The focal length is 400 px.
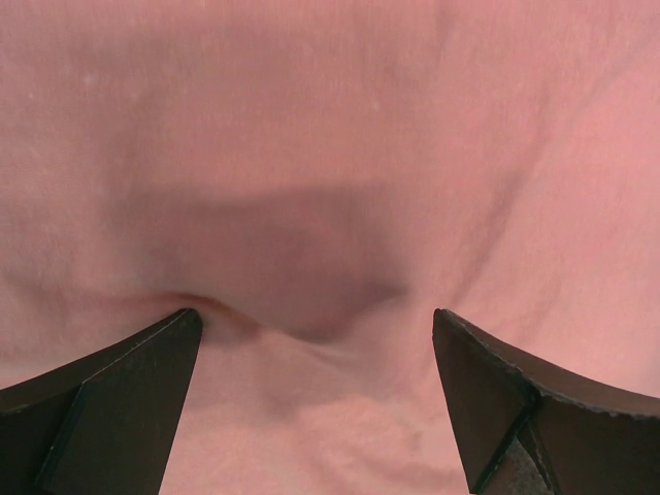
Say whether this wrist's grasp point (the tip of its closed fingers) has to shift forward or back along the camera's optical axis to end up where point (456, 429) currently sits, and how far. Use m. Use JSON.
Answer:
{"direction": "back", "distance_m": 0.027}

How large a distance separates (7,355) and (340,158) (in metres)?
0.136

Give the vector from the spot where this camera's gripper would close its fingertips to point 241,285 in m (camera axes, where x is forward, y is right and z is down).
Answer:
(0.001, -0.027, -0.012)

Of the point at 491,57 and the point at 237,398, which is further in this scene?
the point at 237,398

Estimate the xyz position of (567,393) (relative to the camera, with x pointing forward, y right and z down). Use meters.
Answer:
(0.073, 0.043, 0.026)

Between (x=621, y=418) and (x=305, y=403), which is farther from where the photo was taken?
(x=305, y=403)

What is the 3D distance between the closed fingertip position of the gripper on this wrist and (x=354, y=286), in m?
0.022

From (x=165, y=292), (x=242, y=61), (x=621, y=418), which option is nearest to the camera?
(x=621, y=418)

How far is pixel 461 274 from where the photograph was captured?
17.0 centimetres

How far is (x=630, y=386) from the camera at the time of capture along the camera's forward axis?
0.228 m

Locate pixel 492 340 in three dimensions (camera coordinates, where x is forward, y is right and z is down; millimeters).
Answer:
(109, 42, 24)

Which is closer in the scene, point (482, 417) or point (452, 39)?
point (482, 417)

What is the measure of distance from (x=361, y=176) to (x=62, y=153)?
0.095 m

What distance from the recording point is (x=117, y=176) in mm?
126

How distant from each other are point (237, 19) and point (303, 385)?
0.139 meters

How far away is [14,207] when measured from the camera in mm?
123

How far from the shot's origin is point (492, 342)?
0.106m

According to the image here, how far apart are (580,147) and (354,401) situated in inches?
5.69

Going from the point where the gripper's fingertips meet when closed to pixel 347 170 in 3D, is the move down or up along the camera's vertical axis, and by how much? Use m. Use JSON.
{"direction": "up", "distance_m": 0.053}

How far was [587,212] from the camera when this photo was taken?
17.3 centimetres

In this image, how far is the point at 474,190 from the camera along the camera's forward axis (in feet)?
0.513

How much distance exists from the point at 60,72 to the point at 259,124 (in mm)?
57

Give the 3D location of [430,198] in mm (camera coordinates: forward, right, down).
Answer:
(153, 36, -20)

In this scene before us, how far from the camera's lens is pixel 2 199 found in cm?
12.1

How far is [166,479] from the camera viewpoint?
0.581 ft

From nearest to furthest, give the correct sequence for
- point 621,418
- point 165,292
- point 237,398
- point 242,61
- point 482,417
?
point 621,418 < point 482,417 < point 242,61 < point 165,292 < point 237,398
